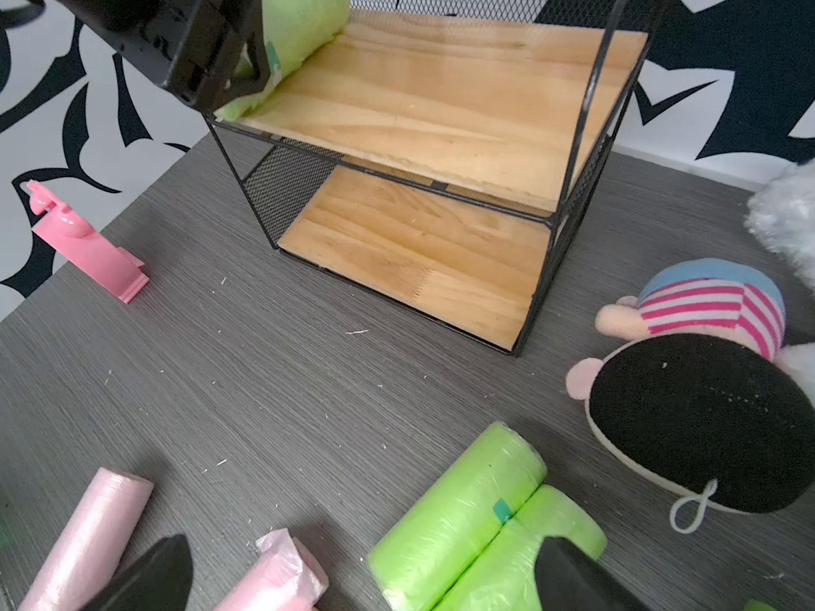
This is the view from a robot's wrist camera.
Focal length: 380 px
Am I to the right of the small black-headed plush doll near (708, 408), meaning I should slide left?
no
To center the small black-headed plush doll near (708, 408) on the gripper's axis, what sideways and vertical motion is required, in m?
0.185 m right / 0.036 m down.
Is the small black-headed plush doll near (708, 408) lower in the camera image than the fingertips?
No.
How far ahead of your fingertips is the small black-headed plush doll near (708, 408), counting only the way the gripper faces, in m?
Approx. 0.108 m.
